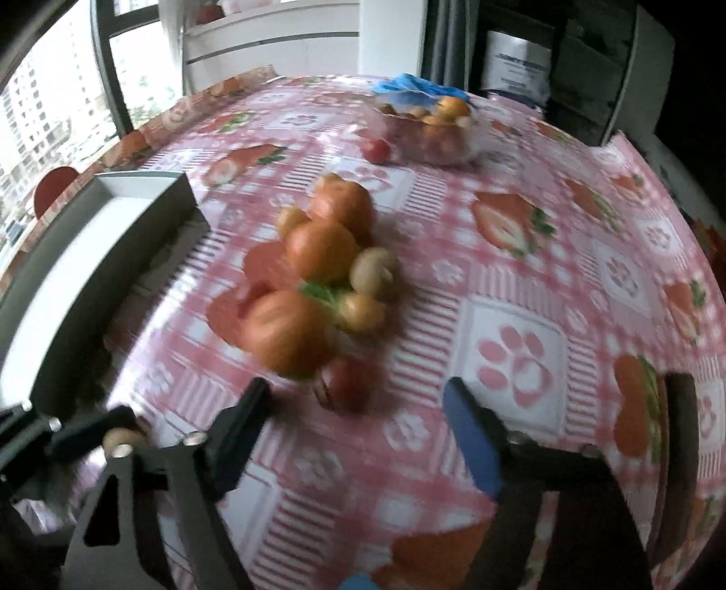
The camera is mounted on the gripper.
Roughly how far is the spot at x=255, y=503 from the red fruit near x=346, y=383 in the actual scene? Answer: 6.9 centimetres
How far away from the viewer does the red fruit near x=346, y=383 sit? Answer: 10.8 centimetres
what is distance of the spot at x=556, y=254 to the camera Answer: 17.1 centimetres
